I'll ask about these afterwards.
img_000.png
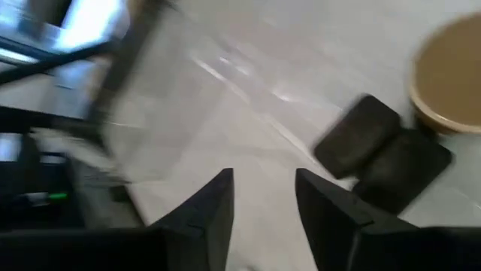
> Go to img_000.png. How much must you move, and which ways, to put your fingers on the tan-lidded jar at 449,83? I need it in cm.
8.5 centimeters right, 3.9 centimeters up, 1.8 centimeters forward
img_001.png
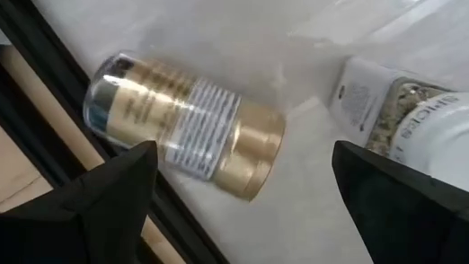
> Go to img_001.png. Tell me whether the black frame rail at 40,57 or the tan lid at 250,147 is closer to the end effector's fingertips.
the tan lid
